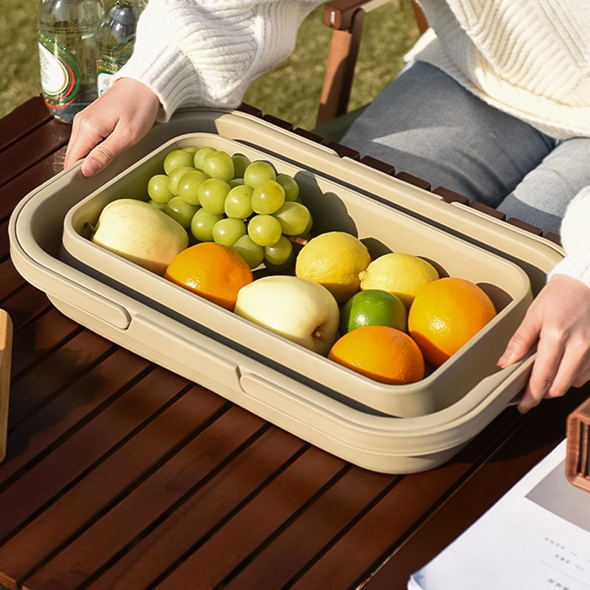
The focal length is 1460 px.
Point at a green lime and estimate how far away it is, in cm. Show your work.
Location: (373, 311)
Edges: (340, 313), (405, 309)
Size in pixels = sqrt((405 - 340)^2 + (313 - 309)^2) = 65 px
True size ≈ 5.4 cm
Distance from the camera = focal length * true size / size in pixels = 1460 * 5.4 / 65 = 121.3 cm
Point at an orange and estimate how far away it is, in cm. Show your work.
Location: (380, 355)
Edges: (334, 344), (423, 365)
Size in pixels = sqrt((423 - 334)^2 + (365 - 344)^2) = 91 px
True size ≈ 7.3 cm
Distance from the camera = focal length * true size / size in pixels = 1460 * 7.3 / 91 = 117.1 cm
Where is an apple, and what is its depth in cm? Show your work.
Location: (292, 310)
Edges: (240, 290), (337, 329)
Size in pixels = sqrt((337 - 240)^2 + (329 - 290)^2) = 105 px
True size ≈ 8.5 cm
Distance from the camera = focal length * true size / size in pixels = 1460 * 8.5 / 105 = 118.2 cm
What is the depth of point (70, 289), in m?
1.214
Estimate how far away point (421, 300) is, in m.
1.198
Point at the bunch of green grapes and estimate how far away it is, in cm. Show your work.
Location: (233, 203)
Edges: (157, 174), (306, 238)
Size in pixels = sqrt((306 - 157)^2 + (238 - 174)^2) = 162 px
True size ≈ 14.4 cm
Distance from the camera = focal length * true size / size in pixels = 1460 * 14.4 / 162 = 129.8 cm
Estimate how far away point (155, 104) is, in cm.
140.6
